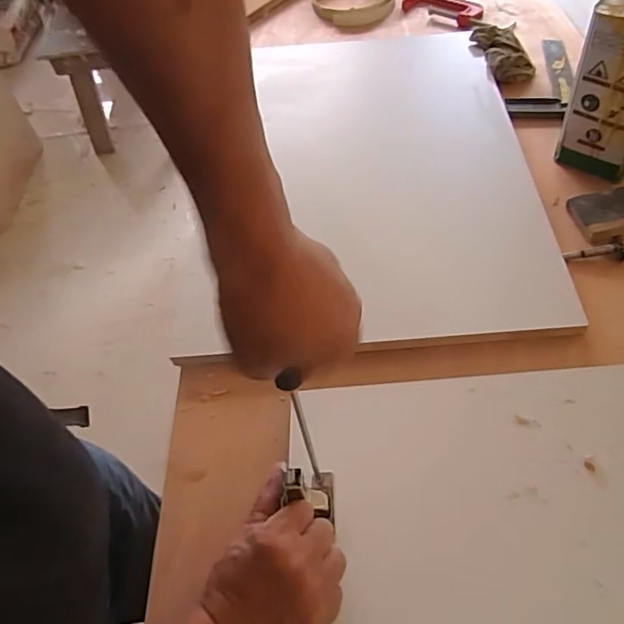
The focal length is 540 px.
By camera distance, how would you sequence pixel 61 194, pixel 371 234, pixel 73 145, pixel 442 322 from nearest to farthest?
pixel 442 322 → pixel 371 234 → pixel 61 194 → pixel 73 145

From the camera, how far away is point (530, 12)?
101.0 centimetres

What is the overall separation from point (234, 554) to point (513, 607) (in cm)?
23.3

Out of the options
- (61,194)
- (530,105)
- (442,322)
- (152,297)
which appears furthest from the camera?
(61,194)

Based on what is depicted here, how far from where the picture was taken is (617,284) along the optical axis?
0.63 meters

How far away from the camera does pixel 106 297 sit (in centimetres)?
183.2

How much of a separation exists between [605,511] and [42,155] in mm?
2318

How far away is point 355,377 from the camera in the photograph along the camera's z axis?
591 mm

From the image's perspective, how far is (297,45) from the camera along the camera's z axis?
39.72 inches

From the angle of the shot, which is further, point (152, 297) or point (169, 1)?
point (152, 297)

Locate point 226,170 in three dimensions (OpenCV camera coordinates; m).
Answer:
(-0.042, -0.070, 0.263)

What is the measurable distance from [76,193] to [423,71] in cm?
165.2

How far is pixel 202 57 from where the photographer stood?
0.23 meters

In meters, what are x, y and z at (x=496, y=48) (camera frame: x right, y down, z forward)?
(0.333, -0.478, 0.906)

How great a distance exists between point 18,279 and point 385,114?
152.0 centimetres

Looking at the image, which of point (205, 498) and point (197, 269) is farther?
point (197, 269)

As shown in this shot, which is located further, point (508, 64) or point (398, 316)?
point (508, 64)

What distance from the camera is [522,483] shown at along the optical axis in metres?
0.50

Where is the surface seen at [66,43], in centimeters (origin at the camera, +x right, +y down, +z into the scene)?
(-91.2, -100.4, 201.4)

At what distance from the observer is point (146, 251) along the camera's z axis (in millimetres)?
1890

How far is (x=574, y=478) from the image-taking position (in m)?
0.50

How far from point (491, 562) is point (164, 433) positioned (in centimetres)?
132.4

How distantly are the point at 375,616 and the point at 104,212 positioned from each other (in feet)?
6.30
